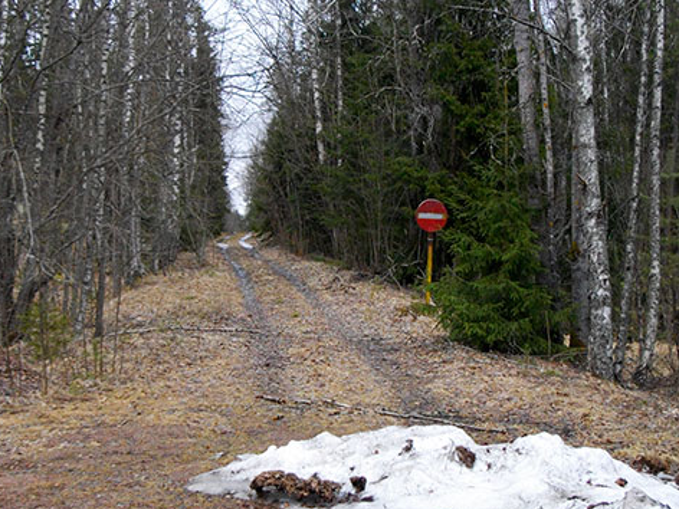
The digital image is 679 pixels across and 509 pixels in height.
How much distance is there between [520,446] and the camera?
19.1 ft

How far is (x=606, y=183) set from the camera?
14.3 m

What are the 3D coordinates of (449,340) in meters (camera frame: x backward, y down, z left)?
(-13.68, 1.58, -2.03)

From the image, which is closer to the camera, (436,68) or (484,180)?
(484,180)

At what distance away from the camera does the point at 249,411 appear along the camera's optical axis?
8.90 meters

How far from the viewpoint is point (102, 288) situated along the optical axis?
13.4m

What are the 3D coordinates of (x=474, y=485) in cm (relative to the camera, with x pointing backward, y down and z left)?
(-548, 171, -100)

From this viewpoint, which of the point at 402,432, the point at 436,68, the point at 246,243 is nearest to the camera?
the point at 402,432

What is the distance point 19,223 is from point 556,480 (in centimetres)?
856

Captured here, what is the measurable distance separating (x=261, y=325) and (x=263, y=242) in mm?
30623

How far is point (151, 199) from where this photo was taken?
17.9 metres

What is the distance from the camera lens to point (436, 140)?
66.7 feet

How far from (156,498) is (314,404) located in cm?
375

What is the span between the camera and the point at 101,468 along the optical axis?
6535mm

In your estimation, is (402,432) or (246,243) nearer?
(402,432)

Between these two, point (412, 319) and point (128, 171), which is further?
point (412, 319)

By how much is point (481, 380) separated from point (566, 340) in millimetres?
5618

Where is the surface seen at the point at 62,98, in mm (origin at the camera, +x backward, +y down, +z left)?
(-11845, -2433, 4324)

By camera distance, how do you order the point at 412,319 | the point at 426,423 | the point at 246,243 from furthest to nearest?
the point at 246,243 > the point at 412,319 > the point at 426,423

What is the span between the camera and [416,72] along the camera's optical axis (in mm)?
20627

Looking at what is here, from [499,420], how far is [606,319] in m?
3.52

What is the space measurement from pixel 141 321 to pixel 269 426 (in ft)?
30.2

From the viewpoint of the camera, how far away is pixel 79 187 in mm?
11680
